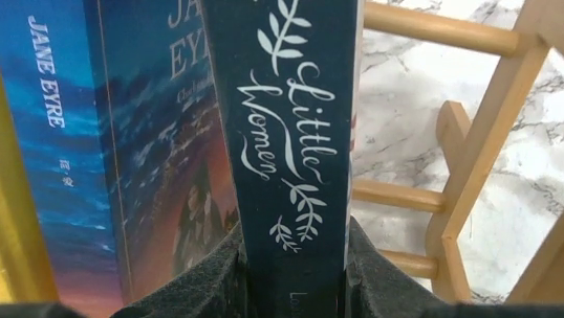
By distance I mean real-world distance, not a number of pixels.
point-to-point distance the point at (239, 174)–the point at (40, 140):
7.5 centimeters
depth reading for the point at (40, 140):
13.1 centimeters
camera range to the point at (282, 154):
8.0 centimeters
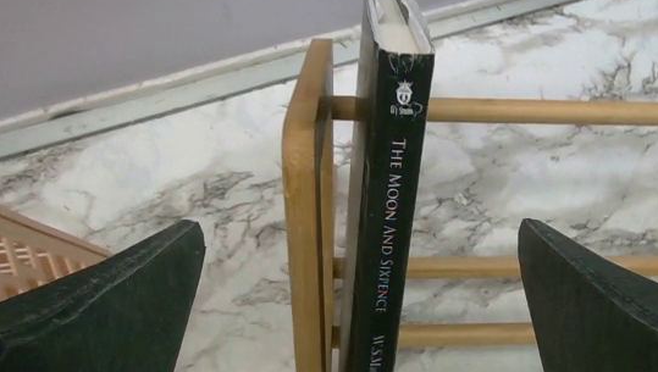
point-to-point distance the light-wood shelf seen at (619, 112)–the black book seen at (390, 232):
21.6 centimeters
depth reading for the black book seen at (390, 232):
17.0 centimeters
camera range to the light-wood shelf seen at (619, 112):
30.4 centimeters
